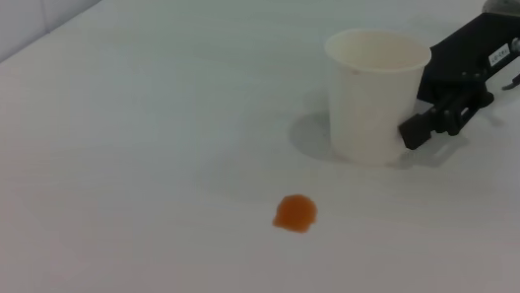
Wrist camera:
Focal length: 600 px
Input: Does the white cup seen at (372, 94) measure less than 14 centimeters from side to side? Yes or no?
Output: yes
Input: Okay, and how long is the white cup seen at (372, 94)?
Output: 9.6 centimeters
